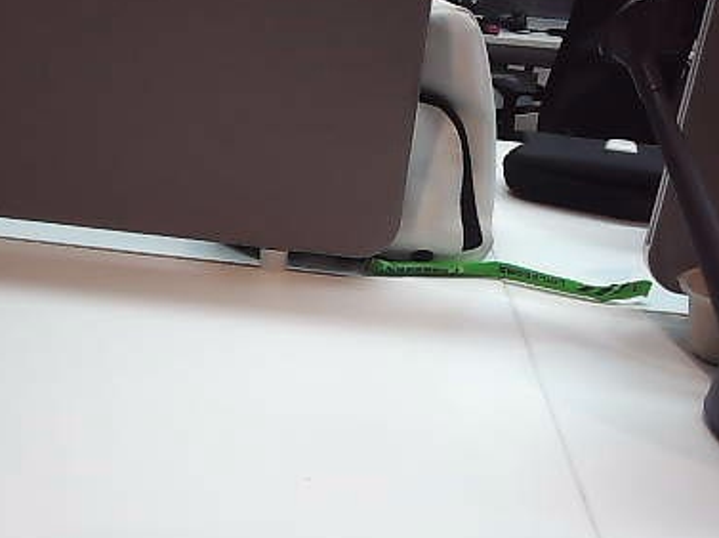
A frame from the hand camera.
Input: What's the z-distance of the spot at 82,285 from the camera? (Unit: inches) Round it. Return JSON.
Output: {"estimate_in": 26}
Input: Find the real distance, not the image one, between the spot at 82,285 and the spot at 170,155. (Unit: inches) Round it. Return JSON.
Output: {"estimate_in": 5}
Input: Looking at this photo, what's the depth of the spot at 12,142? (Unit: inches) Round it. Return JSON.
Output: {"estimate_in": 27}
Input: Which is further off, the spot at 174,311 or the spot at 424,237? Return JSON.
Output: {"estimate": "spot at 424,237"}
